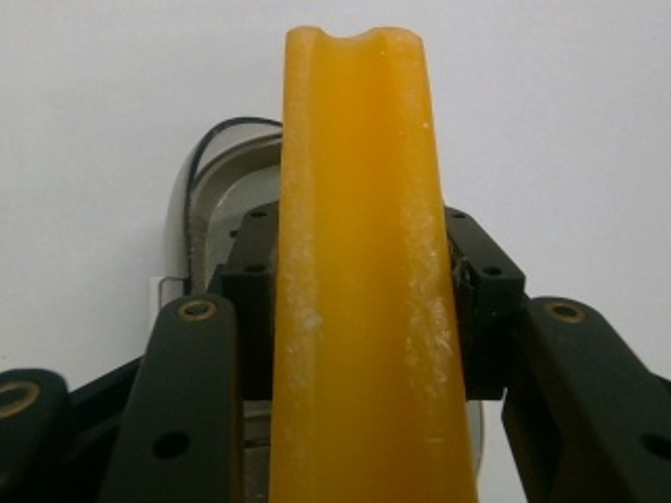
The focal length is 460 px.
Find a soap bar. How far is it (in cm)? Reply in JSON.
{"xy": [370, 420], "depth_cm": 7.4}
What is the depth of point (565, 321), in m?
0.072
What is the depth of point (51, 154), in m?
0.174
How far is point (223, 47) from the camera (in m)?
0.200
